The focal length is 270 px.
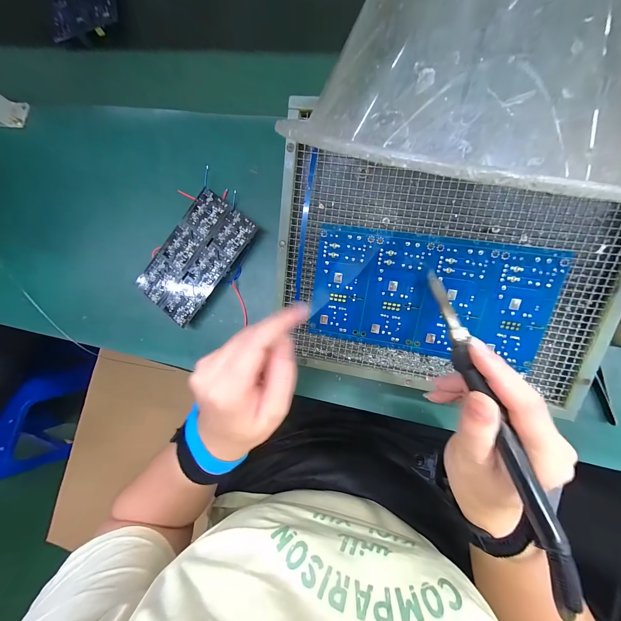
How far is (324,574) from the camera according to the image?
200mm

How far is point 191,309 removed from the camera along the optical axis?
33.1 centimetres

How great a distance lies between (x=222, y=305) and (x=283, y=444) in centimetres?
23.9

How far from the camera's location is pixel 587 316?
9.18 inches

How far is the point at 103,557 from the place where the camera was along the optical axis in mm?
230

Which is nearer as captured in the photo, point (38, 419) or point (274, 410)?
point (274, 410)

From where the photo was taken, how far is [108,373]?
0.75m

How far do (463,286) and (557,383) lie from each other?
0.14 metres

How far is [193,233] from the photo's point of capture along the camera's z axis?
33.6 cm

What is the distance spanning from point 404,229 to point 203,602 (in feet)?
1.05

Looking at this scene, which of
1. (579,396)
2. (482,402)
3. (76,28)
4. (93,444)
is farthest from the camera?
(93,444)

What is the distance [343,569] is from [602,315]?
29.5cm

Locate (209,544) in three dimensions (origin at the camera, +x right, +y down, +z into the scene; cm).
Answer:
(-8.2, 19.1, 22.0)

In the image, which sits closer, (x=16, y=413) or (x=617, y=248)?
(x=617, y=248)

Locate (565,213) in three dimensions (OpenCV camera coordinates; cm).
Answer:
(20.6, -7.8, 21.7)

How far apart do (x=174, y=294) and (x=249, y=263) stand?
10.1 cm

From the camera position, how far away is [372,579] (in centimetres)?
20.1

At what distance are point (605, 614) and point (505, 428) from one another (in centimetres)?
101.8

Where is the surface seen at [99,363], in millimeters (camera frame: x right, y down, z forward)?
(-557, 140, 710)

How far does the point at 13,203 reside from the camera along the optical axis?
51.1 cm

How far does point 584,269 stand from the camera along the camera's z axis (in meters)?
0.23

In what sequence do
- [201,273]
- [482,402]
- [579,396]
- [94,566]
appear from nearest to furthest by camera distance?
[482,402] < [94,566] < [579,396] < [201,273]

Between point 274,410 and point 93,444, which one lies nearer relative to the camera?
point 274,410
